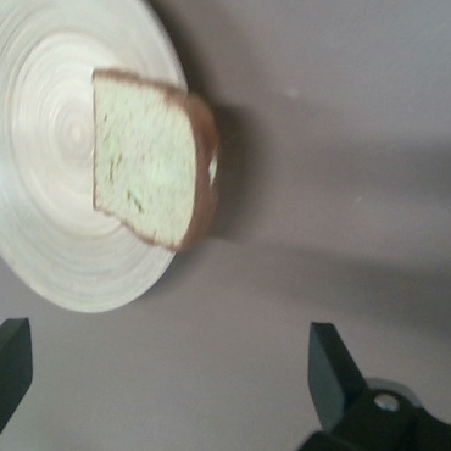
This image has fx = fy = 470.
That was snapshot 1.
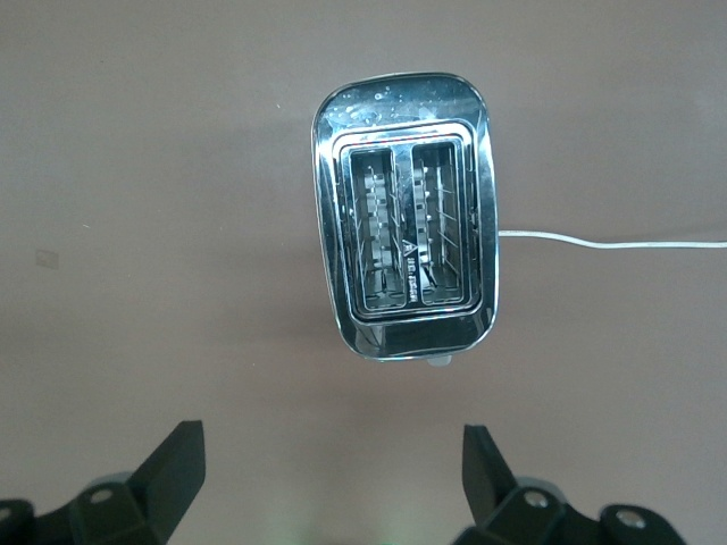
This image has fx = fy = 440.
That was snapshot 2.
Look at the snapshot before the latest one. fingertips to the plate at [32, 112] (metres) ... 0.333
